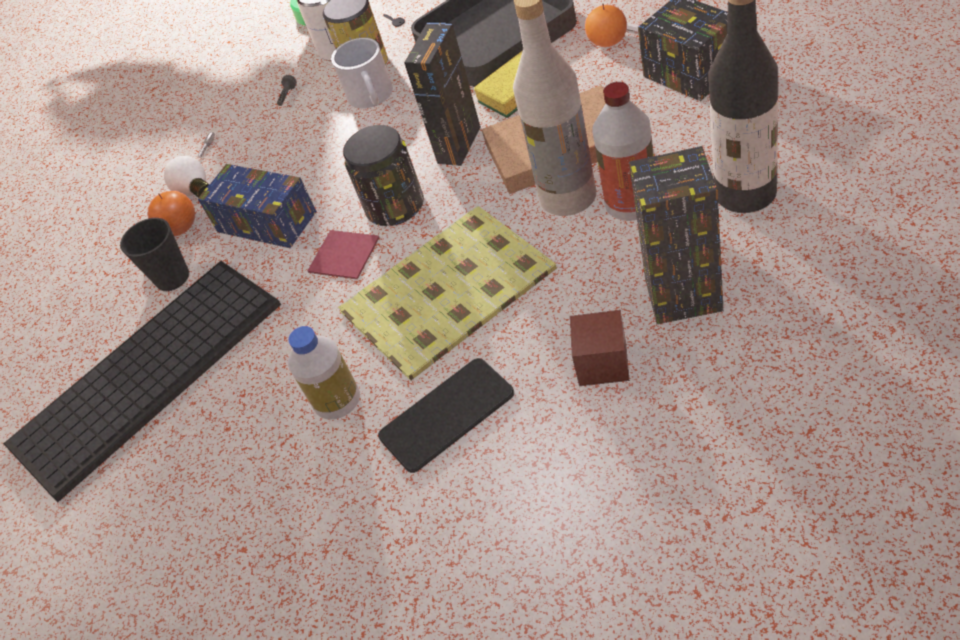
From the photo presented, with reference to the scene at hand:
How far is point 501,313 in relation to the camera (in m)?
1.234

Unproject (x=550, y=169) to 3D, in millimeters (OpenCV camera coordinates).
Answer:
(87, -186, 1255)

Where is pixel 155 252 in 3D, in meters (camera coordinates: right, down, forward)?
(-0.422, -0.088, 1.321)

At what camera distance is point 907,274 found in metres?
1.142

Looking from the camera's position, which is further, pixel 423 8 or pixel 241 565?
pixel 423 8

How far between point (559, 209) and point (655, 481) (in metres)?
0.412

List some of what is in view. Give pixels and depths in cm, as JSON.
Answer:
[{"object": "bottle", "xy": [322, 374], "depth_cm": 112.5}, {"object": "mug", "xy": [364, 78], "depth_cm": 148.8}]

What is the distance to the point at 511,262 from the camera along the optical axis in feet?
4.169

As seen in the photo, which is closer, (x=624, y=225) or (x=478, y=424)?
(x=478, y=424)

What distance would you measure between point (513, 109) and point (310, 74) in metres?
0.378

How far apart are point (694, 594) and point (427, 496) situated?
0.982 feet

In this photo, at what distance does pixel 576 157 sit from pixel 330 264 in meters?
0.355

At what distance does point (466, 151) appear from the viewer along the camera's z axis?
142.8 centimetres

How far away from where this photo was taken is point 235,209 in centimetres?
136.8

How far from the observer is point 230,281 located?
4.421 ft

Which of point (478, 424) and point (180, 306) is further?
point (180, 306)

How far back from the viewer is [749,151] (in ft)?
3.851

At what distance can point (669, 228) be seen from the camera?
105.4 centimetres
